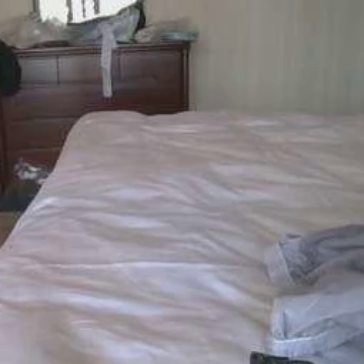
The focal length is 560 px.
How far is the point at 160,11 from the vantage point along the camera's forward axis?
379.6 centimetres

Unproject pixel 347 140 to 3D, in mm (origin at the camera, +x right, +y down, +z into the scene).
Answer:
(386, -94, 1423)

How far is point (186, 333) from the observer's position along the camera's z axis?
0.439m

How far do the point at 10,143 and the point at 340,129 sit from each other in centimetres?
234.9

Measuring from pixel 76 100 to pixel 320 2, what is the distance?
1735 mm

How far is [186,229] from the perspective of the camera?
2.259ft

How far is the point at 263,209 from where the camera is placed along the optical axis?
81.3 cm

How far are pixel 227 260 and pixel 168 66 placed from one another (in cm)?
289.6

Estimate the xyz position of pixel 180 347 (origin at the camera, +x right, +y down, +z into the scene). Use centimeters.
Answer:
(-0.1, 12.5, 41.9)

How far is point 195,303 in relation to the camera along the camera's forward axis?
19.44 inches

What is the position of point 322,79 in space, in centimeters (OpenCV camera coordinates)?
(91.7, -67.7, 402.9)

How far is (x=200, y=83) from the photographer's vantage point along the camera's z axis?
3928 mm

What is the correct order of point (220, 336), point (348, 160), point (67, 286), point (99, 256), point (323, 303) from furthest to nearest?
point (348, 160), point (99, 256), point (67, 286), point (220, 336), point (323, 303)

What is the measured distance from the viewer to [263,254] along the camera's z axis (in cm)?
62.9

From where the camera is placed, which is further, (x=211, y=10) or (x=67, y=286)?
(x=211, y=10)

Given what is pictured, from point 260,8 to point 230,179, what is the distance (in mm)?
3146

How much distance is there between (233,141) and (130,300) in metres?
0.894

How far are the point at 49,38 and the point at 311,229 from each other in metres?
2.916

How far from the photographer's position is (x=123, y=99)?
3391 mm

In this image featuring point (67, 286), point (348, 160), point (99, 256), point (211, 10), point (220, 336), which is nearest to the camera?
point (220, 336)

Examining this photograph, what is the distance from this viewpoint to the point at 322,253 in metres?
0.530

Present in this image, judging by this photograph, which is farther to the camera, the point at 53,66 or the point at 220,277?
the point at 53,66

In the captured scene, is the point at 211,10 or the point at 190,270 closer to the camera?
the point at 190,270
